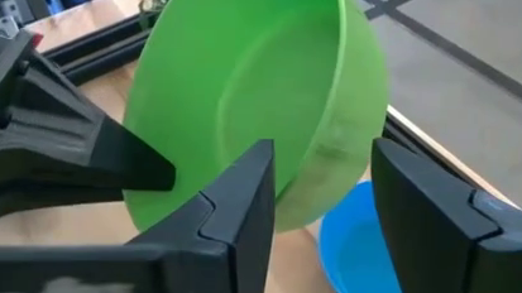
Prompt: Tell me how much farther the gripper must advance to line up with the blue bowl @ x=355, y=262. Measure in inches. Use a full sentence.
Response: The fingertips would come level with the blue bowl @ x=355, y=262 after a forward move of 7.7in.

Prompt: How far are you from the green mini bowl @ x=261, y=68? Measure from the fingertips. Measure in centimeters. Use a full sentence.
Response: The straight-line distance between the gripper tips and the green mini bowl @ x=261, y=68 is 9.9cm.

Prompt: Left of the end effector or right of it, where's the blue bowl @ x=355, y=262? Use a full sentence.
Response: To grasp the blue bowl @ x=355, y=262, the jaws have to slide right.

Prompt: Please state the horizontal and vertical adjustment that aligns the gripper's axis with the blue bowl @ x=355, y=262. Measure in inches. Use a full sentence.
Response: The in-plane displacement from the gripper axis to the blue bowl @ x=355, y=262 amounts to 1.7in to the right and 8.5in down.

